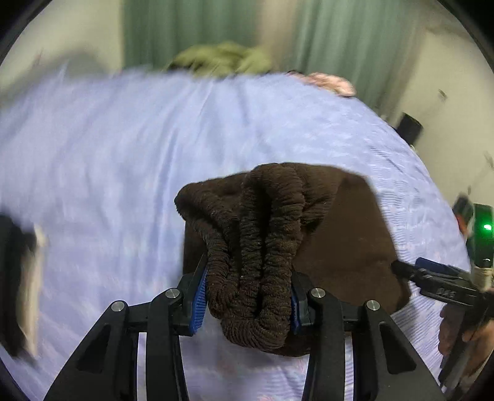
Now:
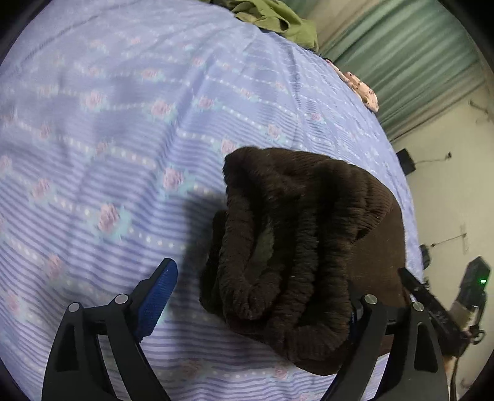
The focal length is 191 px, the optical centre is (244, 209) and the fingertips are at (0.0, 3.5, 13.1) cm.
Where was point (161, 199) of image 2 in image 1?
[162, 241]
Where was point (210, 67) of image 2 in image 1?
[176, 138]
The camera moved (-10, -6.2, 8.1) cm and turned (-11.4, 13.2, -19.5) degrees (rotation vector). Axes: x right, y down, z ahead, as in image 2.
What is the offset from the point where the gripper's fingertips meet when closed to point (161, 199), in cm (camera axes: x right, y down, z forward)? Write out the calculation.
Same point in image 1: (162, 241)
Lens distortion: too large to triangulate
Depth by eye ≈ 12.8 cm
Right of the camera ≈ -5.9 cm
Down from the camera ≈ -0.7 cm
From the fingertips = (right, down, depth) - fingertips = (-5.9, -0.7, 12.8) - (0.0, 3.5, 13.1) = (-5.9, -4.2, -0.3) cm
Between the fingers? no
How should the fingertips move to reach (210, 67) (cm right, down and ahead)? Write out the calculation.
Same point in image 1: (176, 138)
Lens distortion: large, but it has little effect on this depth
Without the rotation = (176, 138) rotated by (11.4, -13.2, 19.5) degrees = (153, 47)
Disparity in x = 153 - 210 = -57 px
Pixels from centre = 153 - 244 = -91 px
Depth = (focal length · move right - pixels from centre · move ahead) / disparity = (191 · (-10) - (-91) · 8.1) / (-57) = (-1910 - (-737.1)) / (-57) = -1172.9 / (-57) = 20.6 cm
Right of the camera ≈ -4.7 cm
Down from the camera ≈ -19.6 cm
From the fingertips = (right, down, depth) - fingertips = (-4.7, -19.6, 20.6) - (0.0, 3.5, 13.1) = (-4.7, -23.1, 7.5) cm
Between the fingers? no
